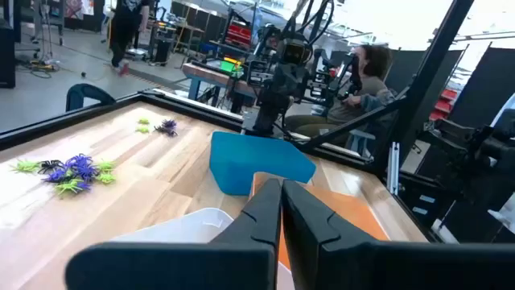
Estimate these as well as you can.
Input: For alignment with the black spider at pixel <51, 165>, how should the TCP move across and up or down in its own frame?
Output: 311 millimetres left, 96 millimetres down.
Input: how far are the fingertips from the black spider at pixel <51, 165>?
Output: Roughly 406 millimetres.
